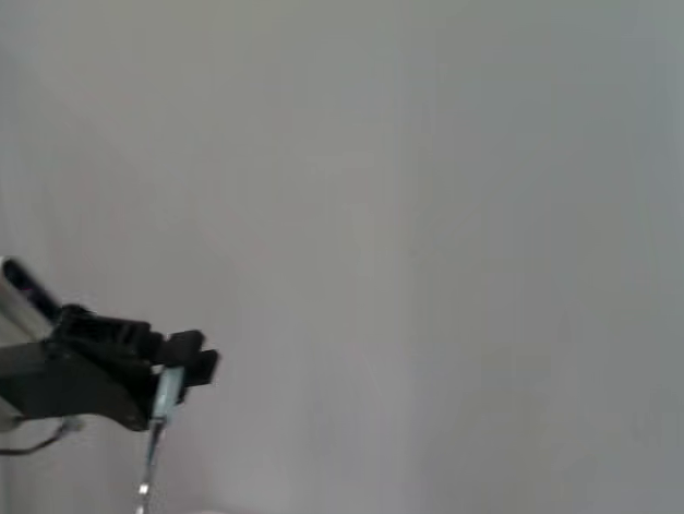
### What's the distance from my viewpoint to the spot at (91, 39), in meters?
1.056 meters

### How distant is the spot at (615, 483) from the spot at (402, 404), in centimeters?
20.7 centimeters

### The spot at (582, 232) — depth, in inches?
20.0 inches

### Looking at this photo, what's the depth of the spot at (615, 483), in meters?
0.501 meters

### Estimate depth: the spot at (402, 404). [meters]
0.644 meters

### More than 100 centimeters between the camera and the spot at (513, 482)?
no

